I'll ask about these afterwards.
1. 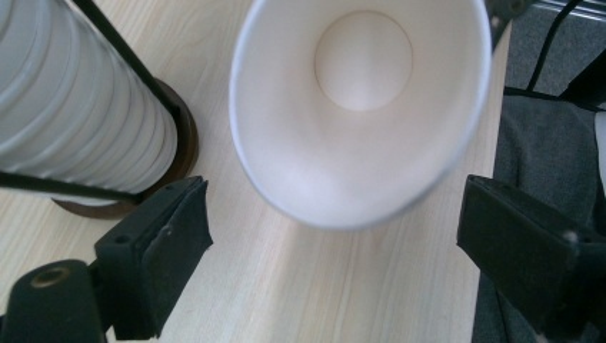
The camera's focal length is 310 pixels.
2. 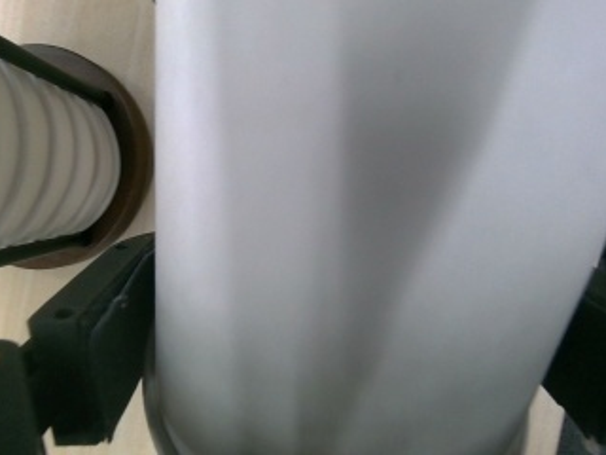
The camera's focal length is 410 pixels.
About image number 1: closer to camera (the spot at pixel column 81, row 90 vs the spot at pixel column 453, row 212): the spot at pixel column 81, row 90
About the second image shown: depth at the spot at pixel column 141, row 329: 7.3 centimetres
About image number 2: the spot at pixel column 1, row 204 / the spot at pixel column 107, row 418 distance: 10.4 centimetres
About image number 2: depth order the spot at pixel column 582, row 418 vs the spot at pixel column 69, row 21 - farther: the spot at pixel column 69, row 21
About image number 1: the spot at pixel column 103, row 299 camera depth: 6.1 centimetres
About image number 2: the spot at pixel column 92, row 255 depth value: 19.6 centimetres
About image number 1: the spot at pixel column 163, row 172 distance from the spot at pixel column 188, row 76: 8.3 centimetres
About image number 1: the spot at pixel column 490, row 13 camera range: 11.7 centimetres
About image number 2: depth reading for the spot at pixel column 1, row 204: 13.0 centimetres
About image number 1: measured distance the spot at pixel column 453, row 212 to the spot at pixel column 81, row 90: 22.5 centimetres
